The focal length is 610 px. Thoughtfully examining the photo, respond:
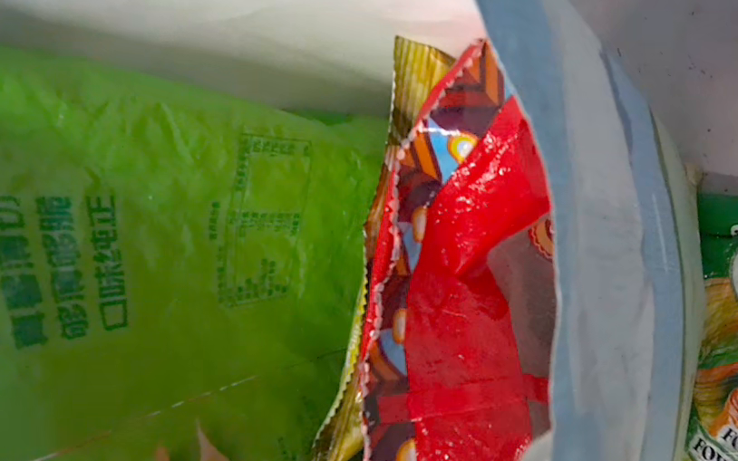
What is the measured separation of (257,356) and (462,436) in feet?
0.24

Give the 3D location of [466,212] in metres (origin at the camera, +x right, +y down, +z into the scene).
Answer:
(0.027, -0.004, 0.164)

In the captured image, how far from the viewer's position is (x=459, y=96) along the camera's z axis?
0.15 meters

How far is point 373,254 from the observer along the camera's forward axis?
176mm

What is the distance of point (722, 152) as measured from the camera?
0.29 m

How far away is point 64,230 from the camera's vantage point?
17.1cm

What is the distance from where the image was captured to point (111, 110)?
0.18 meters

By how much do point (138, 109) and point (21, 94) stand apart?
0.078 feet

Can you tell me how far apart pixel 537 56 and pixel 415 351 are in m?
0.09

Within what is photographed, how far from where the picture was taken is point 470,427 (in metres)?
0.16

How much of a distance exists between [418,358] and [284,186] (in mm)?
75

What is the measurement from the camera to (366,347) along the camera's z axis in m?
0.17

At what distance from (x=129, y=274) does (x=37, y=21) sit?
5.8 centimetres

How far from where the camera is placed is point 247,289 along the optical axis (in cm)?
20.4

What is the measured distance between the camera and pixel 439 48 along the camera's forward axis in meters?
0.17

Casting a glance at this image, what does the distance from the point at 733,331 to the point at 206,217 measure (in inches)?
8.88

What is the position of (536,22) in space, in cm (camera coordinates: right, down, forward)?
(2.7, -3.1, 9.8)

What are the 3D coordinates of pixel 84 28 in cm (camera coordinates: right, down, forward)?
(-6.4, -4.4, 17.5)
